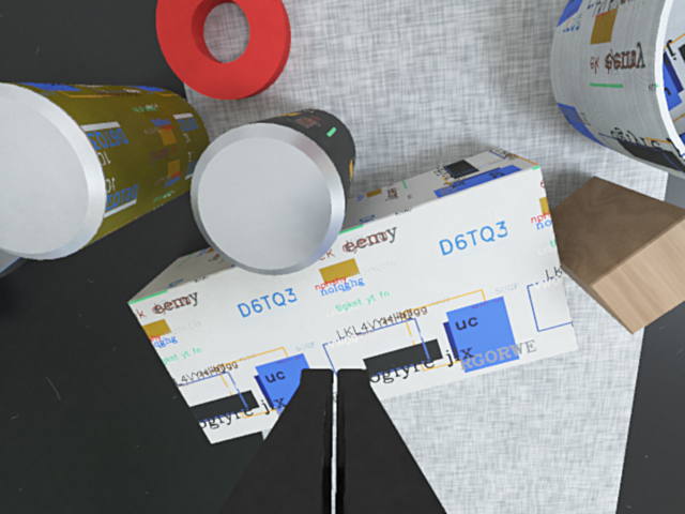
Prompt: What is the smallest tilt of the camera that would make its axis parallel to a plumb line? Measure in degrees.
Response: 21°

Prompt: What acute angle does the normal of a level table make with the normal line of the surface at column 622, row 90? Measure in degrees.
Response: 88°

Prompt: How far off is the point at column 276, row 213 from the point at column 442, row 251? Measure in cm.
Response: 10.1 cm

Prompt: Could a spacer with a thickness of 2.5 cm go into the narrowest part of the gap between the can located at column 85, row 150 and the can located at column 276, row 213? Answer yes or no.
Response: yes

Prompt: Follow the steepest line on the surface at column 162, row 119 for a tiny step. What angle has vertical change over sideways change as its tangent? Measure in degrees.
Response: 90°

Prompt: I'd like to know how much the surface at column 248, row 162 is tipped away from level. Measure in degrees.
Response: 0°

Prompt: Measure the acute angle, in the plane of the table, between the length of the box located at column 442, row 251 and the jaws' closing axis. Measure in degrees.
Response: 21°

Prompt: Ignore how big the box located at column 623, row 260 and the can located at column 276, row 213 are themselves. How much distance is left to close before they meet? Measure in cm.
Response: 11.8 cm

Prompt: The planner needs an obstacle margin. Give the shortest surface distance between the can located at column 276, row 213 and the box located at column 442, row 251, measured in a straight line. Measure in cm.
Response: 0.8 cm

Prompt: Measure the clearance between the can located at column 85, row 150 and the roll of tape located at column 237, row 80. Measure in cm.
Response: 1.1 cm

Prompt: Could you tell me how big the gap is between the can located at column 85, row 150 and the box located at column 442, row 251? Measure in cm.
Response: 4.0 cm

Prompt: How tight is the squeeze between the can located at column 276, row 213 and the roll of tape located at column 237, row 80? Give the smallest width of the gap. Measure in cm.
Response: 1.9 cm

